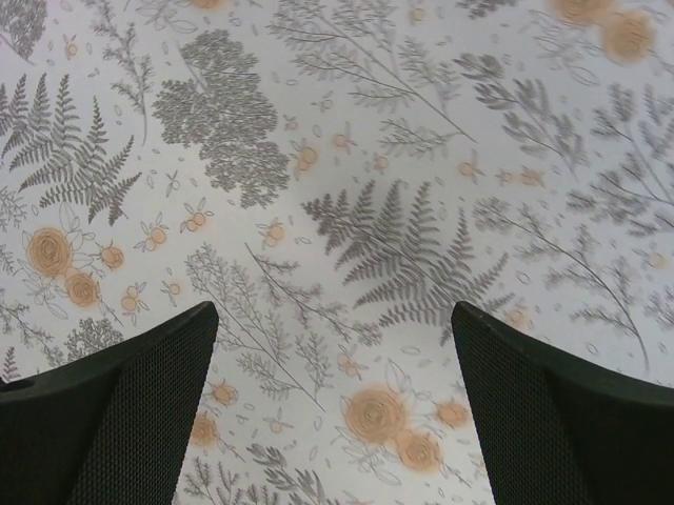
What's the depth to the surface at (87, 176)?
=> About 12.6 in from the camera.
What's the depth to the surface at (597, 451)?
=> About 2.6 in from the camera.
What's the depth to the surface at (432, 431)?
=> About 11.8 in from the camera.
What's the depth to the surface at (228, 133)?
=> About 11.8 in from the camera.
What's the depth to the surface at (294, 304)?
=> About 12.0 in from the camera.
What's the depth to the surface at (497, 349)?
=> About 4.2 in from the camera.
